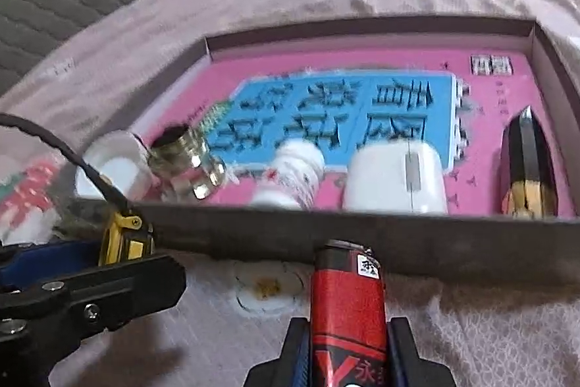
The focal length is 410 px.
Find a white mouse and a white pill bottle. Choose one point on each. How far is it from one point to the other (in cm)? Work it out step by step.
White mouse: pixel (398, 177), depth ≈ 16.8 cm
White pill bottle: pixel (290, 174), depth ≈ 17.4 cm
Difference in the image plane ≈ 4.7 cm
Depth difference = 17.4 - 16.8 = 0.6 cm
Straight-line distance = √(difference in the image plane² + depth difference²) = √(4.7² + 0.6²) = 4.7 cm
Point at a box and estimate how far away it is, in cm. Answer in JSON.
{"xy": [421, 246], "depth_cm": 15.2}
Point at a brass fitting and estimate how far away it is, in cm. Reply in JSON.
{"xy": [184, 157], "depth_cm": 20.1}
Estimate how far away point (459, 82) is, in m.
0.26
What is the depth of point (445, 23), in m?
0.29
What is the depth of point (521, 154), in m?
0.17
